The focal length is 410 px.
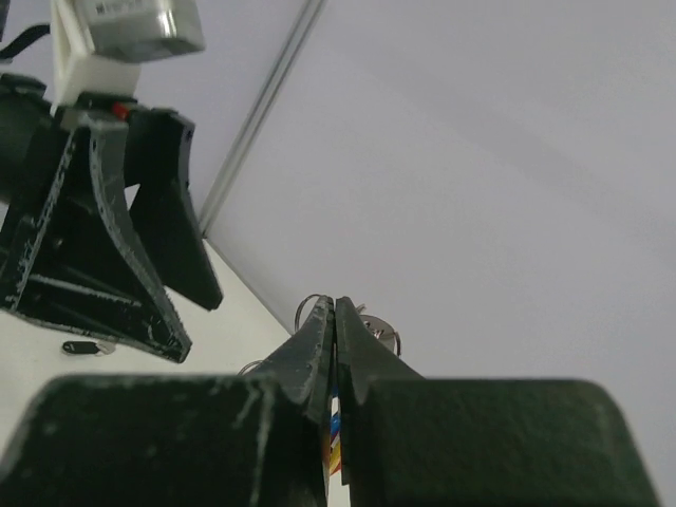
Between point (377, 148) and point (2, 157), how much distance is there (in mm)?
646

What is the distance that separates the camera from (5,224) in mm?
180

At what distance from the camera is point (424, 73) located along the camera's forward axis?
28.46 inches

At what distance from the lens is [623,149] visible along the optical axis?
575 mm

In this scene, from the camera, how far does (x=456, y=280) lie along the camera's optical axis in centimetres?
70.1

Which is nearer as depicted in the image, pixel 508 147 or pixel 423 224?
pixel 508 147

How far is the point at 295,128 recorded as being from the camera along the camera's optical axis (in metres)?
0.871

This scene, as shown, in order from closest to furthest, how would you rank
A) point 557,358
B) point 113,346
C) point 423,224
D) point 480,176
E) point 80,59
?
1. point 80,59
2. point 113,346
3. point 557,358
4. point 480,176
5. point 423,224

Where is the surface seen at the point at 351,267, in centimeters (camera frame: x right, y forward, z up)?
(2.3, 80.7, -2.2)

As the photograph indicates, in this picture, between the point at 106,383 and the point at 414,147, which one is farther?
the point at 414,147

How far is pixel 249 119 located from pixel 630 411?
87.0 cm

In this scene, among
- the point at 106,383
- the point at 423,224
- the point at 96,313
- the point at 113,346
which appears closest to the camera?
the point at 106,383

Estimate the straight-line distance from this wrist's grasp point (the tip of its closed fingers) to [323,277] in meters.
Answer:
0.692

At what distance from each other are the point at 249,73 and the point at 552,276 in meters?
0.687

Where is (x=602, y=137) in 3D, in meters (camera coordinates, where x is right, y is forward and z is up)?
(0.380, 0.588, 0.171)

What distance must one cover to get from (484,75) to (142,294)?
658 millimetres

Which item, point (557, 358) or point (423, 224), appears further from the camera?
point (423, 224)

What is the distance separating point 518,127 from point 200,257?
0.572 m

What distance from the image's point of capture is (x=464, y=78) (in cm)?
68.7

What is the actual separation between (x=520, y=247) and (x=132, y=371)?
1.990 ft

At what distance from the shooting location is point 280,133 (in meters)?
0.892

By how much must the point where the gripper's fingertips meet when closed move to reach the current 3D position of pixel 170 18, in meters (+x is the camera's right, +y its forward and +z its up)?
(-0.071, 0.026, 0.120)

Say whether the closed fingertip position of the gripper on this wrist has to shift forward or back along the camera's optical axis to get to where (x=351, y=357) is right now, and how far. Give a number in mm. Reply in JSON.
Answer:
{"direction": "back", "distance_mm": 60}

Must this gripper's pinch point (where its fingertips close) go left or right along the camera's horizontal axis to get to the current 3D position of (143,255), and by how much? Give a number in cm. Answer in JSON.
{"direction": "left", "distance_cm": 9.3}

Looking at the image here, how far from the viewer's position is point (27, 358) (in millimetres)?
503

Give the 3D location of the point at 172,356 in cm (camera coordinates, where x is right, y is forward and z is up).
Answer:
(-8.6, 21.1, -5.2)

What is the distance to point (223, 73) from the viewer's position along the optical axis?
79.8 cm
